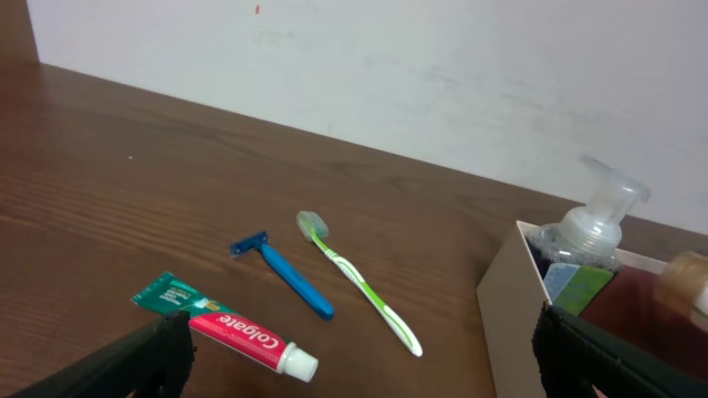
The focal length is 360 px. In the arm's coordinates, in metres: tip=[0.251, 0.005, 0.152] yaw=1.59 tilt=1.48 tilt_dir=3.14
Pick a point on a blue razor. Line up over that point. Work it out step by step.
Blue razor: pixel (257, 242)
Going straight down, the gripper lands: below the picture
Error right in the picture ≈ -0.056 m
Error up in the picture ≈ 0.208 m
Picture right, in the arm's axes = (cos(yaw), sin(yaw)) = (cos(1.59), sin(1.59)) = (-0.019, 1.000)
Picture up, in the arm's axes = (-sin(yaw), cos(yaw)) = (-1.000, -0.019)
Move = error right × picture right + error up × picture up = -0.056 × (-0.019, 1.000) + 0.208 × (-1.000, -0.019) = (-0.207, -0.060) m
Target = tip + move = (0.251, 0.005) + (-0.207, -0.060) = (0.044, -0.055) m
Length of the move = √((-0.207)² + (-0.060)²) = 0.216 m
Lined up to begin with (within 0.02 m)? 0.216 ≥ 0.02, so no
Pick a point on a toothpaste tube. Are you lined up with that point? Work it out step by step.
Toothpaste tube: pixel (168, 296)
Going straight down, the gripper lands: below the picture
Error right in the picture ≈ -0.106 m
Error up in the picture ≈ 0.129 m
Picture right, in the arm's axes = (cos(yaw), sin(yaw)) = (cos(1.59), sin(1.59)) = (-0.019, 1.000)
Picture up, in the arm's axes = (-sin(yaw), cos(yaw)) = (-1.000, -0.019)
Move = error right × picture right + error up × picture up = -0.106 × (-0.019, 1.000) + 0.129 × (-1.000, -0.019) = (-0.127, -0.108) m
Target = tip + move = (0.251, 0.005) + (-0.127, -0.108) = (0.124, -0.103) m
Length of the move = √((-0.127)² + (-0.108)²) = 0.167 m
Lined up (within 0.02 m)? 0.167 ≥ 0.02, so no
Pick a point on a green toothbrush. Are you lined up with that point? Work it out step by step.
Green toothbrush: pixel (313, 227)
Going straight down, the gripper lands: below the picture
Error right in the picture ≈ -0.006 m
Error up in the picture ≈ 0.245 m
Picture right, in the arm's axes = (cos(yaw), sin(yaw)) = (cos(1.59), sin(1.59)) = (-0.019, 1.000)
Picture up, in the arm's axes = (-sin(yaw), cos(yaw)) = (-1.000, -0.019)
Move = error right × picture right + error up × picture up = -0.006 × (-0.019, 1.000) + 0.245 × (-1.000, -0.019) = (-0.245, -0.011) m
Target = tip + move = (0.251, 0.005) + (-0.245, -0.011) = (0.006, -0.006) m
Length of the move = √((-0.245)² + (-0.011)²) = 0.245 m
Lined up (within 0.02 m)? 0.245 ≥ 0.02, so no
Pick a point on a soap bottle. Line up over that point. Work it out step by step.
Soap bottle: pixel (579, 242)
Going straight down, the gripper lands: below the picture
Error right in the picture ≈ 0.198 m
Error up in the picture ≈ 0.162 m
Picture right, in the arm's axes = (cos(yaw), sin(yaw)) = (cos(1.59), sin(1.59)) = (-0.019, 1.000)
Picture up, in the arm's axes = (-sin(yaw), cos(yaw)) = (-1.000, -0.019)
Move = error right × picture right + error up × picture up = 0.198 × (-0.019, 1.000) + 0.162 × (-1.000, -0.019) = (-0.166, 0.195) m
Target = tip + move = (0.251, 0.005) + (-0.166, 0.195) = (0.085, 0.200) m
Length of the move = √((-0.166)² + 0.195²) = 0.256 m
Lined up to begin with (within 0.02 m)? 0.256 ≥ 0.02, so no
